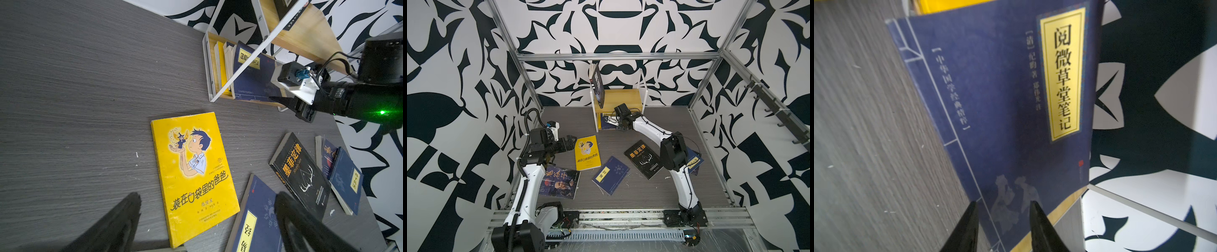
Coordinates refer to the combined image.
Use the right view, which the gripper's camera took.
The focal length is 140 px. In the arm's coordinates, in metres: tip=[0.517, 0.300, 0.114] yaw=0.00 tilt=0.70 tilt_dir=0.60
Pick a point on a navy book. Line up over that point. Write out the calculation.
Navy book: pixel (999, 98)
Spot straight below the gripper: (987, 192)
Error right in the picture: about 0.005 m
Error up in the picture: about 0.069 m
Picture right, in the arm's axes = (cos(yaw), sin(yaw)) = (cos(0.00), sin(0.00)) = (1.000, 0.000)
Picture up, in the arm's axes = (-sin(yaw), cos(yaw)) = (0.000, 1.000)
Move = error right * picture right + error up * picture up = 0.005 * (1.000, 0.000) + 0.069 * (0.000, 1.000) = (0.005, 0.069) m
Goal = tip + move = (0.517, 0.300) + (0.005, 0.069) = (0.522, 0.369) m
Length of the move = sqrt(0.005^2 + 0.069^2) = 0.069 m
Already lined up (within 0.02 m)? 0.069 >= 0.02, so no
